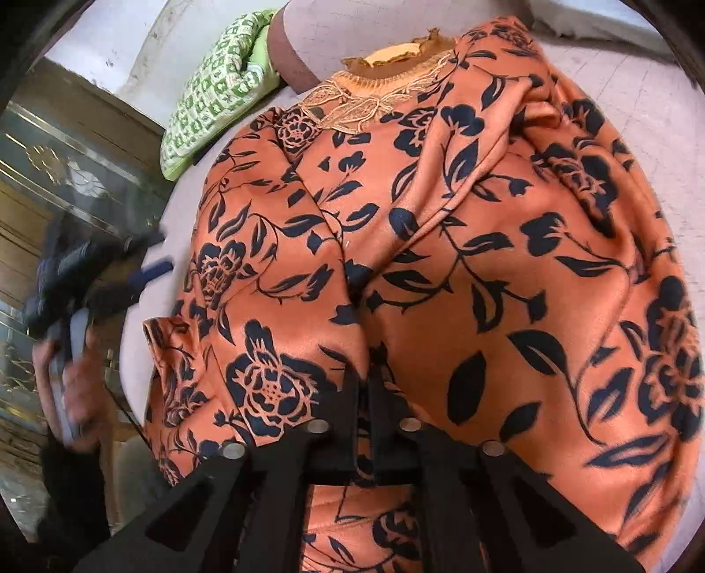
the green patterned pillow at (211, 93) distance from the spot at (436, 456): 73.2 centimetres
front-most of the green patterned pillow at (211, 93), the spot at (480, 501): the spot at (480, 501)
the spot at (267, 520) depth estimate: 4.4 centimetres
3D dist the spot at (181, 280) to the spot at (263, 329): 34.2 centimetres
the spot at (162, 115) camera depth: 84.0 centimetres
